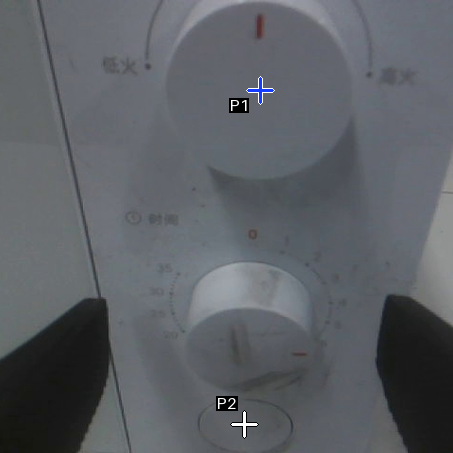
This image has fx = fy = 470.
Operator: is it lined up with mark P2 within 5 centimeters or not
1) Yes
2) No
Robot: 2)
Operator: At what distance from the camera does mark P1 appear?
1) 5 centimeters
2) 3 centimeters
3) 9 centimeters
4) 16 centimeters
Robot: 3)
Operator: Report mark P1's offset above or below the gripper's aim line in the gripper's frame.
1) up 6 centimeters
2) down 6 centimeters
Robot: 1)
